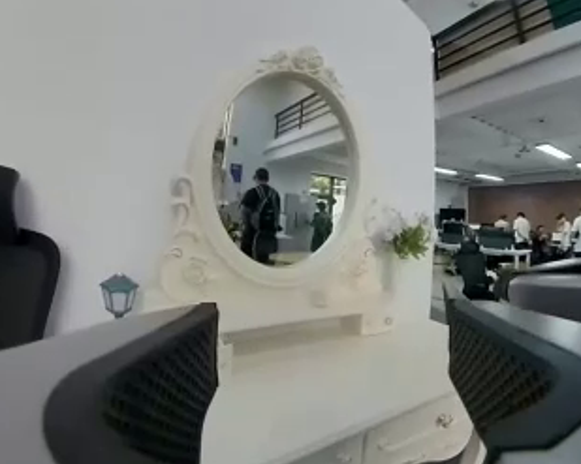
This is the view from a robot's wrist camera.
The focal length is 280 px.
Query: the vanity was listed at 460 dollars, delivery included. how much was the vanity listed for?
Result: 460 dollars
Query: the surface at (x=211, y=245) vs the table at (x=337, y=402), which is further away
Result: the surface at (x=211, y=245)
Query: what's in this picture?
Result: a white ornate dressing table with a mirror stands against a pale wall, with black gripper fingers in front and people in an office area off to the right.
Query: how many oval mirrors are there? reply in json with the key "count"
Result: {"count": 1}
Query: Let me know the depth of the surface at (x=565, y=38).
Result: 140.8 centimeters
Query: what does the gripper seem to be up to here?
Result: it's facing a dressing table with its jaws open and empty, but the exact task isn't clear.
